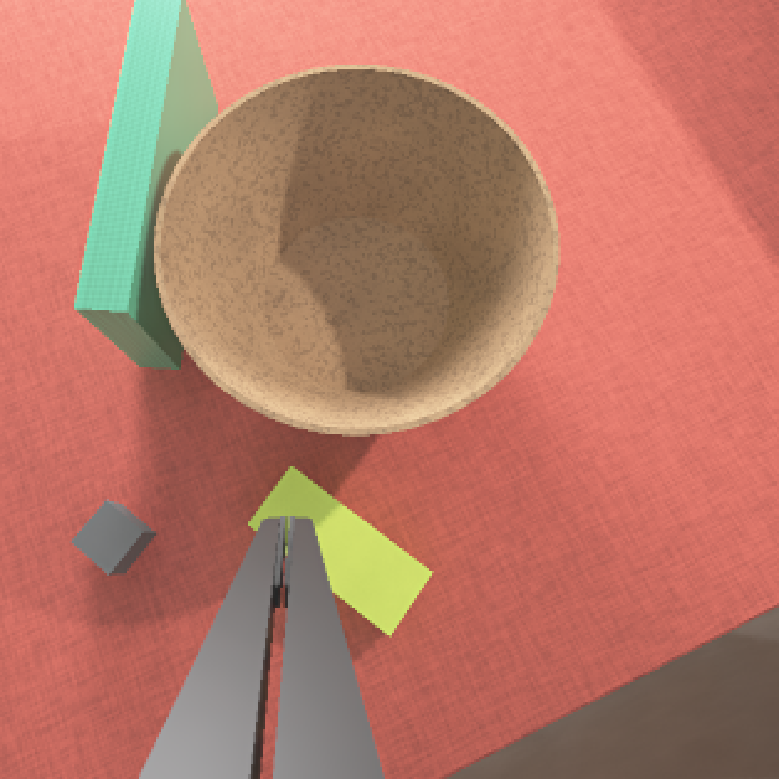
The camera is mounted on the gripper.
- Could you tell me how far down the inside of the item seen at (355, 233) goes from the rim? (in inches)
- approximately 4 inches
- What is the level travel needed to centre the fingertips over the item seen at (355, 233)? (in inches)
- approximately 6 inches
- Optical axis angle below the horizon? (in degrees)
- approximately 77 deg
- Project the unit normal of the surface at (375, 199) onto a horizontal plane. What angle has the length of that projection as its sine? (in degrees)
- approximately 62 deg
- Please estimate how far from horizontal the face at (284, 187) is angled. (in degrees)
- approximately 64 deg
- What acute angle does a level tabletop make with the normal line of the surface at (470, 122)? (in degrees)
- approximately 15 deg
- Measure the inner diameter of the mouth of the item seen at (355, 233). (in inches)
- approximately 8 inches
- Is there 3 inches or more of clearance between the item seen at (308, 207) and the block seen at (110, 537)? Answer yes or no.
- yes
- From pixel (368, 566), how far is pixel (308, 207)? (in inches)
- approximately 9 inches
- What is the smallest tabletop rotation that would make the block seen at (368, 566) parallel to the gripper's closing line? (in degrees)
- approximately 37 deg
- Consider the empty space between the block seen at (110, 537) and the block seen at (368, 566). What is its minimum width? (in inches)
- approximately 2 inches
